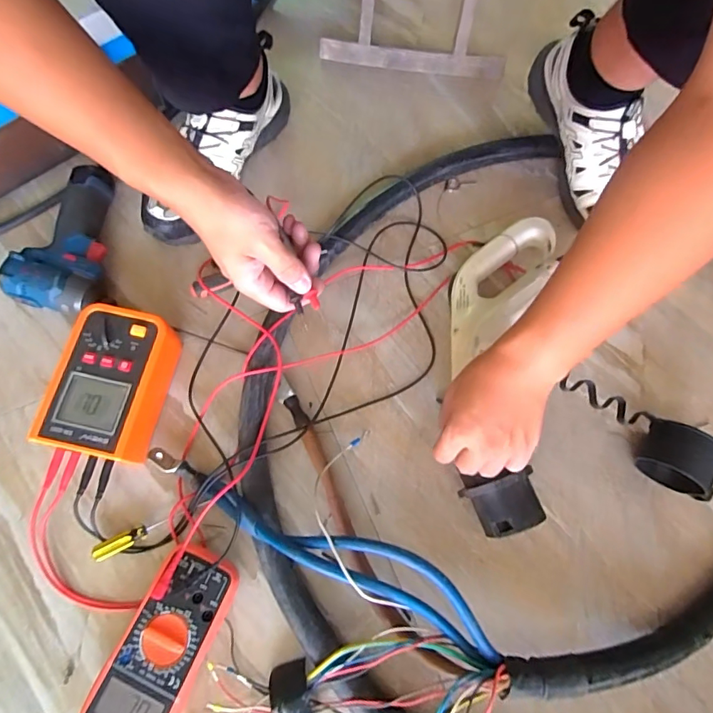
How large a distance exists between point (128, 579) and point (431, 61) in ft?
2.59

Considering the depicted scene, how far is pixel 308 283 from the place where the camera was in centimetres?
40.3

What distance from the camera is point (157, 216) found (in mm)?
554

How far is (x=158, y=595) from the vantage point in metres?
0.44

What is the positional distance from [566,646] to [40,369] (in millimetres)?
665

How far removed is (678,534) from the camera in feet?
1.73

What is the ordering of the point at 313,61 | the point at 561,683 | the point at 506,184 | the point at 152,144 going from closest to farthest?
the point at 152,144 → the point at 561,683 → the point at 506,184 → the point at 313,61

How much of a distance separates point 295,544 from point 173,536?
15.5 cm

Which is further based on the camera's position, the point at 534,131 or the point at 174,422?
the point at 534,131

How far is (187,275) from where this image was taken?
23.52 inches

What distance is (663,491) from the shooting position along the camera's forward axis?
21.29 inches

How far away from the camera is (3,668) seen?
0.45 m

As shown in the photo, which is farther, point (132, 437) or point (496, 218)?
point (496, 218)

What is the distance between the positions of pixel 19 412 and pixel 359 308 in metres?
0.42

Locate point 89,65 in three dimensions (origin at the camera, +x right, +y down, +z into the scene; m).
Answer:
(-0.183, -0.200, 0.312)

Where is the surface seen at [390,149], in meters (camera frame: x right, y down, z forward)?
(0.048, -0.297, 0.668)

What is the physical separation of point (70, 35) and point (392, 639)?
55.1cm

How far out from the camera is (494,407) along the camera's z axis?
39.2 cm

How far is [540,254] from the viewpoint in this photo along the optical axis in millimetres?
589

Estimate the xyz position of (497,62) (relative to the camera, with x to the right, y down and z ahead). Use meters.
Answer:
(0.210, -0.440, 0.698)

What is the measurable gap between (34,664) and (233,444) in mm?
287

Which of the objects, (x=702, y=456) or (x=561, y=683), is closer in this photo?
(x=561, y=683)

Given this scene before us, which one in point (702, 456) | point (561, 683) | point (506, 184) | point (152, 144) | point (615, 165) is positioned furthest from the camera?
point (506, 184)
